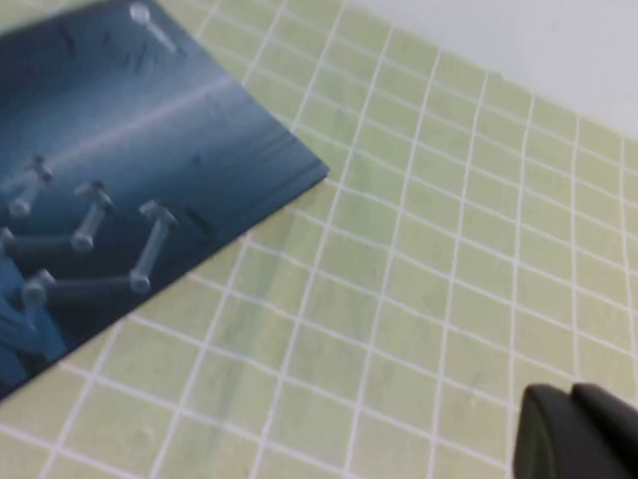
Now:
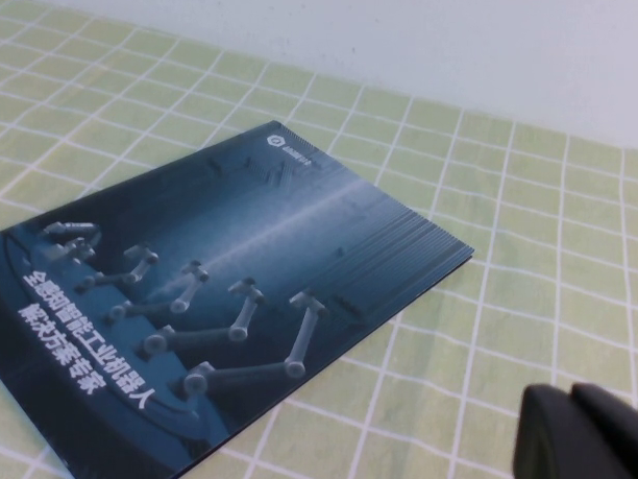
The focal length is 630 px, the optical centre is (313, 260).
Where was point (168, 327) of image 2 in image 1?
[5, 229]
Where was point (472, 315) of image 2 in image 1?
[319, 238]
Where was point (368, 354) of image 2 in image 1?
[215, 272]
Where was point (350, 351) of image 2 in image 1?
[198, 268]
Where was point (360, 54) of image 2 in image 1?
out of view
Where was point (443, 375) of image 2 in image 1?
[283, 296]
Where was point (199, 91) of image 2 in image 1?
out of view
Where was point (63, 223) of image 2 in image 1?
out of view
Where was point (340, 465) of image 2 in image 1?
[176, 381]
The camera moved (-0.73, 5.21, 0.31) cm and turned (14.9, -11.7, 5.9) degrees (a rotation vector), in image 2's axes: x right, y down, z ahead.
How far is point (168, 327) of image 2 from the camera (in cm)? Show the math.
Same point in image 1: (5, 229)
Lens distortion: small
Without the rotation = (5, 229) rotated by (-14.9, 11.7, -5.9) degrees = (153, 416)
Shift in y = 416 - 327 = 89 px
Pixels from centre = 416 - 260 = 156 px
Depth = (focal length * move down - pixels from centre * move ahead) / shift = (630 * 5.21 - 156 * 0.31) / 89 = (3282.3 - 48.36) / 89 = 3233.94 / 89 = 36.3 cm
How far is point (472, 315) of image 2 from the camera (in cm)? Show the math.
Same point in image 1: (319, 238)
Lens distortion: small
Without the rotation = (319, 238) rotated by (-14.9, 11.7, -5.9) degrees = (458, 399)
Shift in y = 399 - 315 = 84 px
Pixels from centre = 399 - 260 = 139 px
Depth = (focal length * move down - pixels from centre * move ahead) / shift = (630 * 5.21 - 139 * 0.31) / 84 = (3282.3 - 43.09) / 84 = 3239.21 / 84 = 38.6 cm
